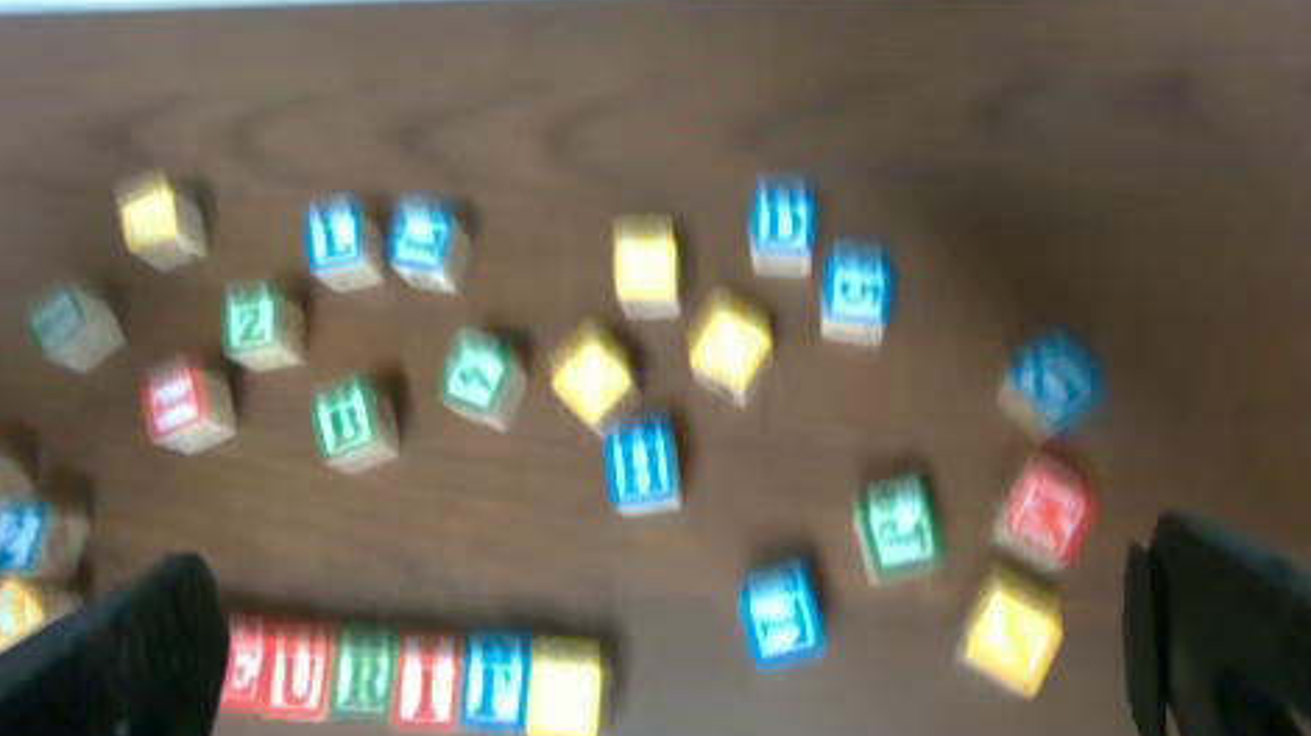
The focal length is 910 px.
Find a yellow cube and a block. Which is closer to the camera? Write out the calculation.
Yellow cube: at (1011, 642), depth ≈ 36.4 cm
Block: at (73, 327), depth ≈ 48.3 cm
Compare the depths: 36.4 < 48.3
Closer: yellow cube
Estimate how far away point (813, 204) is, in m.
0.450
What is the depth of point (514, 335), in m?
0.479
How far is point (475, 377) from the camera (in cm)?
44.0
